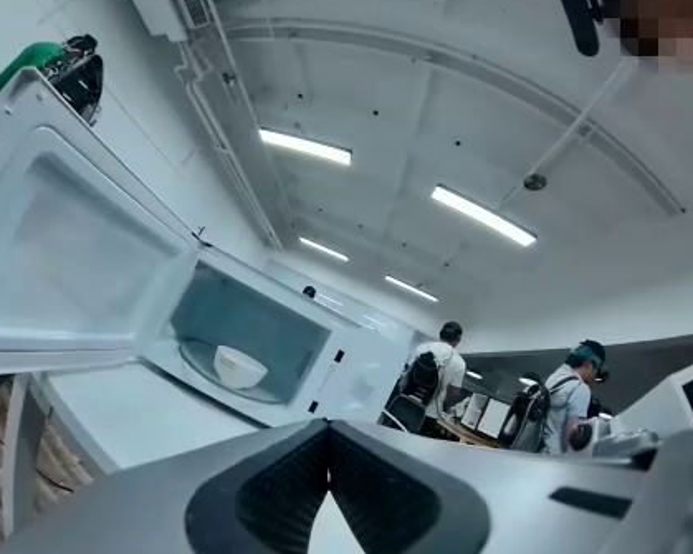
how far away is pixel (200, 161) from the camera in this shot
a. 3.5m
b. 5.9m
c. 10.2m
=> a
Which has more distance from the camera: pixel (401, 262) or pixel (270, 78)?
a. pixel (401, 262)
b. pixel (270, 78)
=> a
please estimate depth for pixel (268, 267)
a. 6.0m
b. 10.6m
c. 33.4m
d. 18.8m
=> a
